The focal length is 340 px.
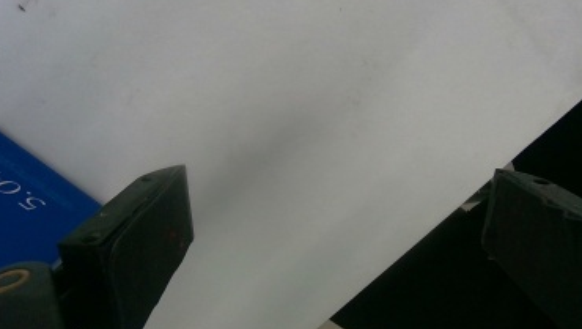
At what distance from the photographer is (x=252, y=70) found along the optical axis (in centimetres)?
19.2

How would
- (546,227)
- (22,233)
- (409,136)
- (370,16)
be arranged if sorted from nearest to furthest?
(546,227) < (22,233) < (370,16) < (409,136)

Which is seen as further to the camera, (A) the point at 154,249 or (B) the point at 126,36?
(B) the point at 126,36

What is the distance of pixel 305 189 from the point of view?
0.220 meters

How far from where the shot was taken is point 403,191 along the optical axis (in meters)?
0.232

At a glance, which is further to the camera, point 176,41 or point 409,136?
point 409,136

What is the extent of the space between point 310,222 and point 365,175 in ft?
0.158

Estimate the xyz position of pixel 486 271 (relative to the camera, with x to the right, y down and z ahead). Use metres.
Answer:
(0.212, 0.116, 0.362)

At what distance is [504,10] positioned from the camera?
0.204 meters

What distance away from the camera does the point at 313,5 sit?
186mm

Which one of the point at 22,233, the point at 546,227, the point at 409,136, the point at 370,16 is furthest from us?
the point at 409,136

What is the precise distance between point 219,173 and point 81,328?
148mm

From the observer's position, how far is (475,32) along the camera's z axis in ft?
0.674

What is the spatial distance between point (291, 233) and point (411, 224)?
0.280ft

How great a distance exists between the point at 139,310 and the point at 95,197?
0.156 m

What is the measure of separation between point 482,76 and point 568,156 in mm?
243

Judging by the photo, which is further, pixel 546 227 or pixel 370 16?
pixel 370 16

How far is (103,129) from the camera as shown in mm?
191

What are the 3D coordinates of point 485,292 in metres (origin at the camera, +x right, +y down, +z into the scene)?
(0.212, 0.139, 0.364)

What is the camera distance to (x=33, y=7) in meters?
0.169

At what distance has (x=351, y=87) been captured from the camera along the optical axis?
8.04 inches

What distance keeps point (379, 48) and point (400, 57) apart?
1.5 centimetres

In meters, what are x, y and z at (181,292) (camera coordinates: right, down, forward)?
(-0.072, 0.084, 0.229)
